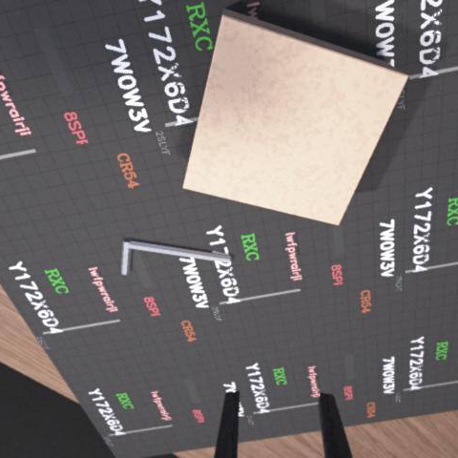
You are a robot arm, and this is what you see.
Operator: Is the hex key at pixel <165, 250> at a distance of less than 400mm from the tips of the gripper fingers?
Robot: Yes
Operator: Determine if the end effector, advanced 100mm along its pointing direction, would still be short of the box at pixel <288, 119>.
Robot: Yes
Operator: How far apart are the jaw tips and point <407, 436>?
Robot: 446mm
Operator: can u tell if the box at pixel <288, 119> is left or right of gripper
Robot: Right
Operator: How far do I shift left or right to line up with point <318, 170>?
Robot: 30mm right
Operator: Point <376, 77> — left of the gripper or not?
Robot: No
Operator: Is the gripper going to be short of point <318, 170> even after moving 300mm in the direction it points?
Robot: No
